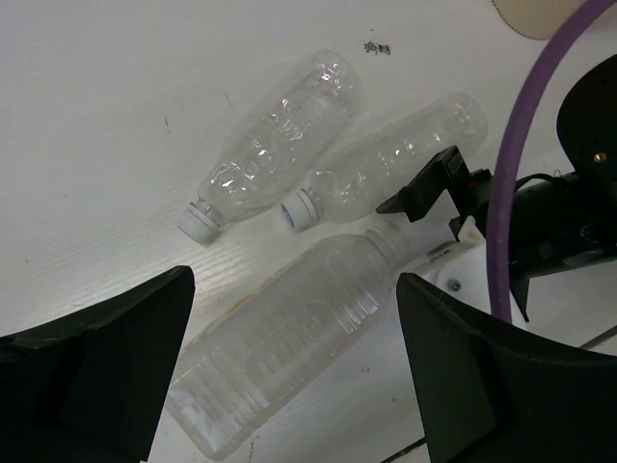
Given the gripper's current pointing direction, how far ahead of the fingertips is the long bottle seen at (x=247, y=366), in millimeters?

Looks like 16 mm.

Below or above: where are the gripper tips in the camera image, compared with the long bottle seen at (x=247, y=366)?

In the camera image, the gripper tips are above the long bottle seen at (x=247, y=366).

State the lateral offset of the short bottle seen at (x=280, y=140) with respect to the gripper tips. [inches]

Maybe 0.9 in left.

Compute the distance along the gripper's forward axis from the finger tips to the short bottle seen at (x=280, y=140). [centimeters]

22.3 cm more.

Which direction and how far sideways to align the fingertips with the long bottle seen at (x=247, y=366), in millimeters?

That's 37 mm left.

